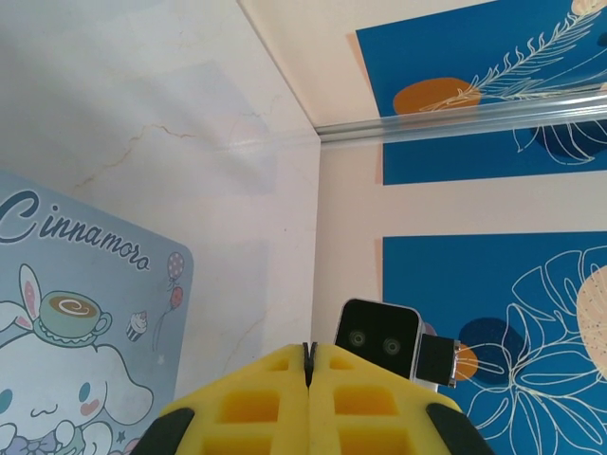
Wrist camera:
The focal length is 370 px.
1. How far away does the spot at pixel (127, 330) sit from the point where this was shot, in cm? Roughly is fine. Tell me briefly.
Maybe 19 centimetres.
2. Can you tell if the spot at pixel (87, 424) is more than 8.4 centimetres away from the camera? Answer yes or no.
Yes.
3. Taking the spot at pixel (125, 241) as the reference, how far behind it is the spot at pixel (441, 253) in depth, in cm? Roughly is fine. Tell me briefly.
Roughly 51 centimetres.
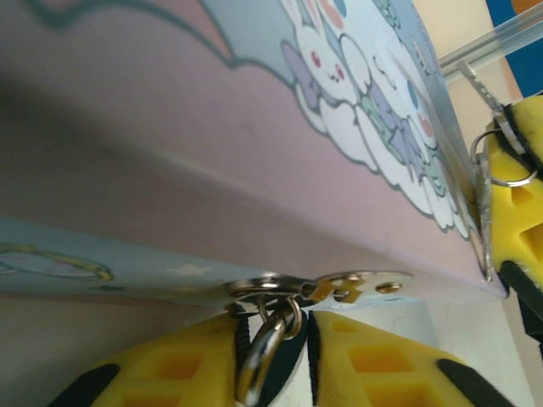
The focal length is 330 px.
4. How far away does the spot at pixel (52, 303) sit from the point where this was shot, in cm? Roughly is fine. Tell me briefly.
Maybe 8 centimetres.
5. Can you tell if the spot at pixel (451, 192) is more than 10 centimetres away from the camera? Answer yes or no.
No.
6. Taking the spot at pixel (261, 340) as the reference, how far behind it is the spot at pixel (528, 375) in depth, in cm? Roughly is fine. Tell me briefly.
Roughly 42 centimetres.
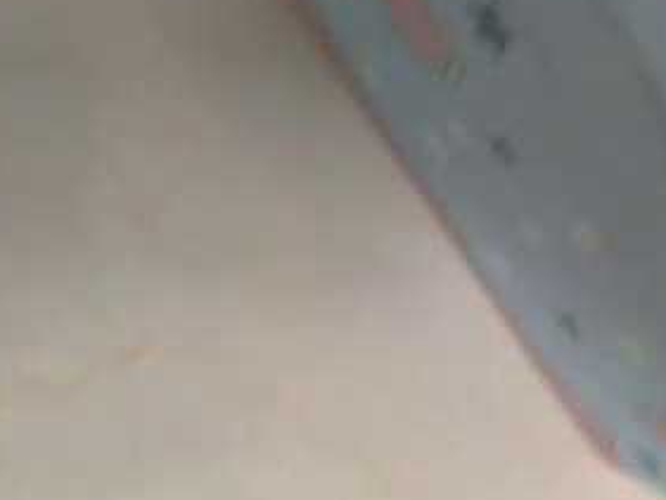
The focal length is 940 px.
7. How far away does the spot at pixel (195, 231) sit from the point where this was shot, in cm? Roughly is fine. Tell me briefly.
Maybe 14 centimetres.
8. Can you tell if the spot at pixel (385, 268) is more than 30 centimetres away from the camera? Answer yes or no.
No.
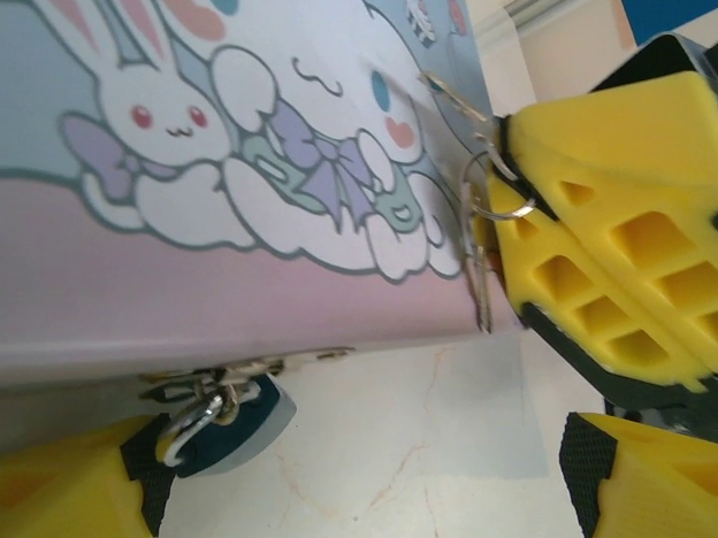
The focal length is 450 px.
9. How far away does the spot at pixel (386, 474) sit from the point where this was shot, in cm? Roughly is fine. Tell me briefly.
Maybe 17 centimetres.
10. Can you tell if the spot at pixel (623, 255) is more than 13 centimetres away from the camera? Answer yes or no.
No.
